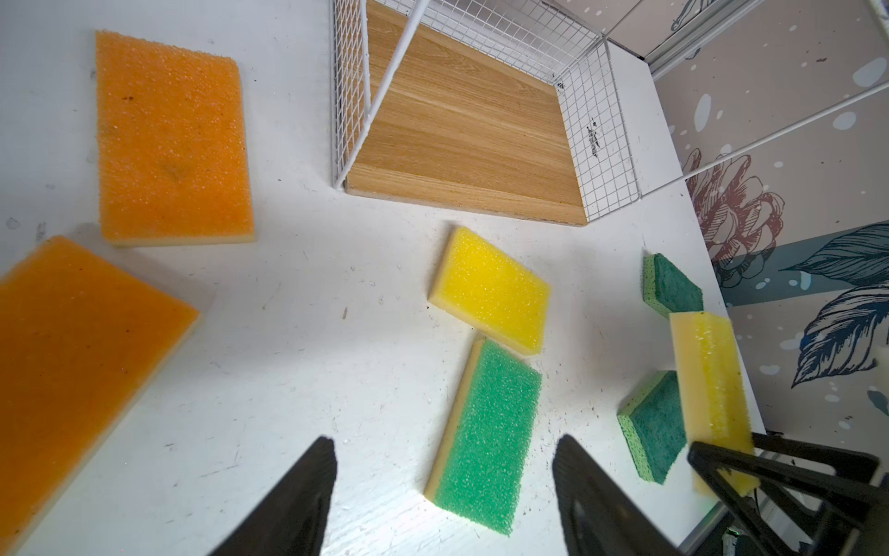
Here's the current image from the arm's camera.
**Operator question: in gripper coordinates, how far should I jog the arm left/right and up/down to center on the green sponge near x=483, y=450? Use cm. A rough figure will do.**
3 cm right; 13 cm down

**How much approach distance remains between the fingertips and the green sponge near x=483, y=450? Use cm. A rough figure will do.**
9 cm

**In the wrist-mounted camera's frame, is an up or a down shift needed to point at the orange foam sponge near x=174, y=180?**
up

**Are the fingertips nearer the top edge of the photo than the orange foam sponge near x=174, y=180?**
no

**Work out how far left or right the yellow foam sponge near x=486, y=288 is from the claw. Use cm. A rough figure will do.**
4 cm right

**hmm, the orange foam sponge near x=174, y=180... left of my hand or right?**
left

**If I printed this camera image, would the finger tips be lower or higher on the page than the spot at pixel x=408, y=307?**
lower

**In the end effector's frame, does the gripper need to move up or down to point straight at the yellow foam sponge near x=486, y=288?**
down

